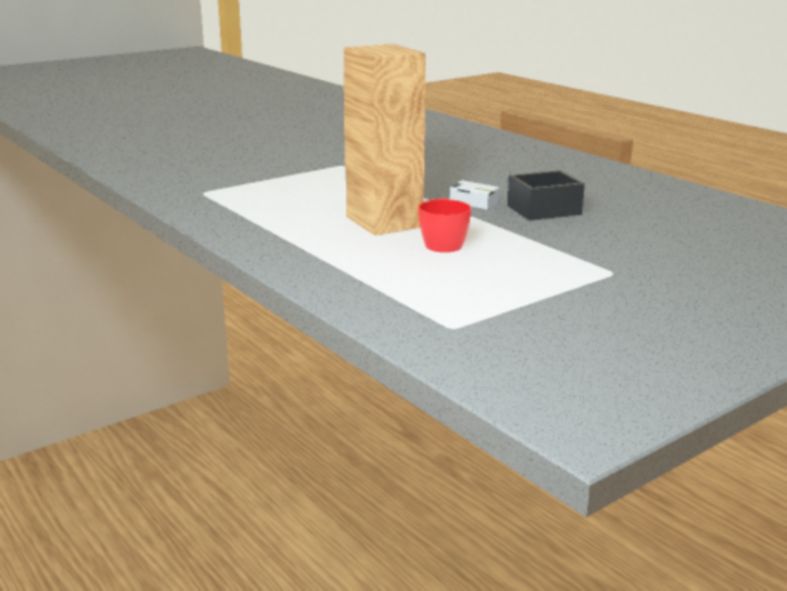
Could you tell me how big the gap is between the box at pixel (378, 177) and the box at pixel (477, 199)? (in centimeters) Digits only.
8
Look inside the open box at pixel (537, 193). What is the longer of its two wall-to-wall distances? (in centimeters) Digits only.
6
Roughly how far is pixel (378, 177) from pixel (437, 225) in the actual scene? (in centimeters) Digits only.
9
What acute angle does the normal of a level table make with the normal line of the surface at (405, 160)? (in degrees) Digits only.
90
